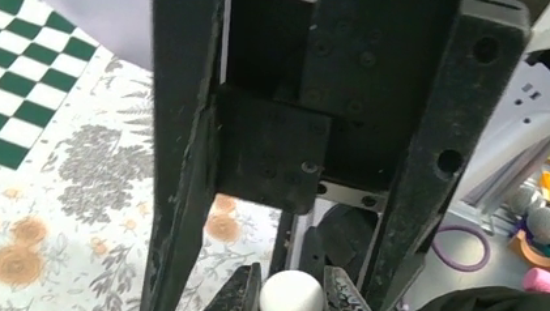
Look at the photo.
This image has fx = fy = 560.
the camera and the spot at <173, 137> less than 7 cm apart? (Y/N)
N
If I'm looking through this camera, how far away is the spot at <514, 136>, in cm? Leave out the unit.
48.4
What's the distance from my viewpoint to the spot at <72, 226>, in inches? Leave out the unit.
22.4
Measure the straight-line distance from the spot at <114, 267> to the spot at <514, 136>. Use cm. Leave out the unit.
39.4
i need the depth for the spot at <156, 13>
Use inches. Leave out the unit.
6.6
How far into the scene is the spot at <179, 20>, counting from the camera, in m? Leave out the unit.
0.167
